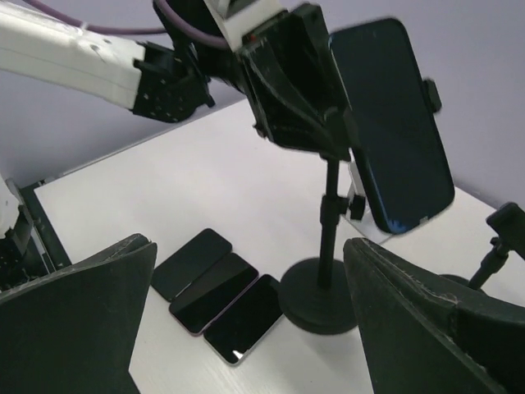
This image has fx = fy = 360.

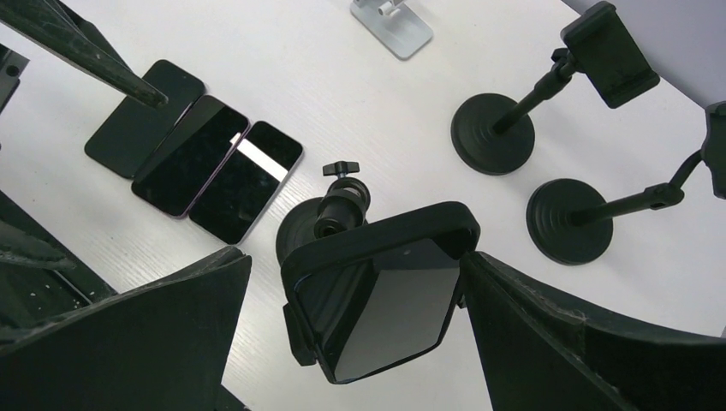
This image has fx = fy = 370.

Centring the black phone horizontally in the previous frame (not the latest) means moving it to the left.
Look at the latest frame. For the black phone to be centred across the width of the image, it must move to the right.
